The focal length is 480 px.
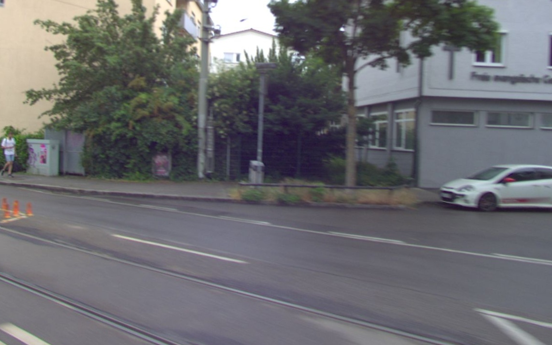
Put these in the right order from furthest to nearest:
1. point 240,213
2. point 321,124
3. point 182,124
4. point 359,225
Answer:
point 321,124 → point 182,124 → point 240,213 → point 359,225

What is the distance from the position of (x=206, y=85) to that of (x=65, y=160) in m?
7.54

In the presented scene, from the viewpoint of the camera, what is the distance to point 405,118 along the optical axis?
2365 centimetres

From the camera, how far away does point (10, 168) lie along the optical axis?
19.5m

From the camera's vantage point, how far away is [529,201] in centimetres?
1581

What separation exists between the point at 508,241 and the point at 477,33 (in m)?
6.51

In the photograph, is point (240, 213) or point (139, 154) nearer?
point (240, 213)

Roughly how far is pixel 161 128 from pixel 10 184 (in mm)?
6096

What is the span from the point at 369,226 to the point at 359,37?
5.82 metres

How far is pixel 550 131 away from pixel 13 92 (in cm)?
2661

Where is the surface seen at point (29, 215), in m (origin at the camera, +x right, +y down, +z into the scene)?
(-5.37, 0.92, 10.05)

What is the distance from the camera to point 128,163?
1970cm

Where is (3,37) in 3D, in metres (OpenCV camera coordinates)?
(-15.42, -7.36, 25.40)

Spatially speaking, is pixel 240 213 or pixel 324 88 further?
pixel 324 88

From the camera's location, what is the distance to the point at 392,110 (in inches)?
913

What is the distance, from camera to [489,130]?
823 inches

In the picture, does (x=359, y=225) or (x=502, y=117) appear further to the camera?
(x=502, y=117)

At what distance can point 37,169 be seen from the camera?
20.7 m

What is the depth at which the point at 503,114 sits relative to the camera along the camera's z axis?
69.3ft

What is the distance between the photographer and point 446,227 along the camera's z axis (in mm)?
11743

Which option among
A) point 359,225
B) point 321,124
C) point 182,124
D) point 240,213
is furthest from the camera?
point 321,124

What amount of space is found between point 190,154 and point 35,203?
26.1 ft

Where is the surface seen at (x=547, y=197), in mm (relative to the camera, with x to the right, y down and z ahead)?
(8254, 707, 15931)
